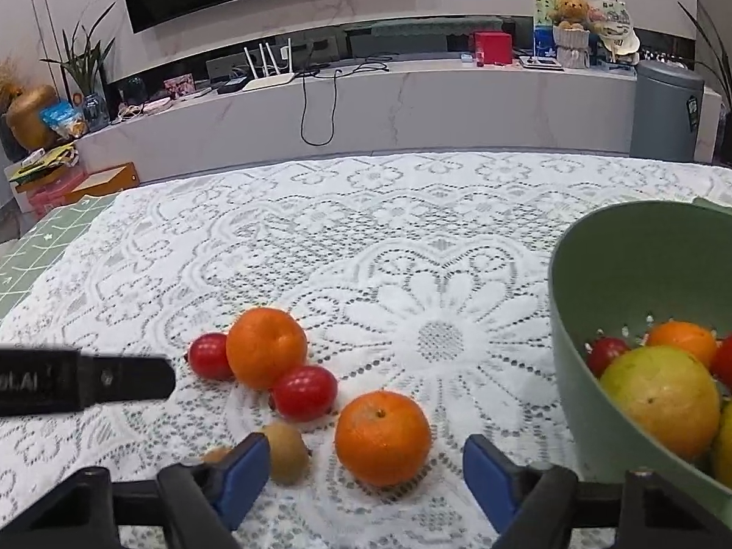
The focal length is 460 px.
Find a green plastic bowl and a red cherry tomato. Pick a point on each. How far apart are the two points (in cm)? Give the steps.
Green plastic bowl: at (660, 260), depth ≈ 23.6 cm
Red cherry tomato: at (305, 392), depth ≈ 23.5 cm
Difference across the image ≈ 22.5 cm
Depth difference = 23.6 − 23.5 = 0.1 cm
Distance = √(difference across the image² + depth difference²) = √(22.5² + 0.1²) = 22.5 cm
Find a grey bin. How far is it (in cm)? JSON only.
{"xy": [667, 92], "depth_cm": 109.4}
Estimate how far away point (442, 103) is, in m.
1.50
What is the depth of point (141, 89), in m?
1.84
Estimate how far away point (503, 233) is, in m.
0.36
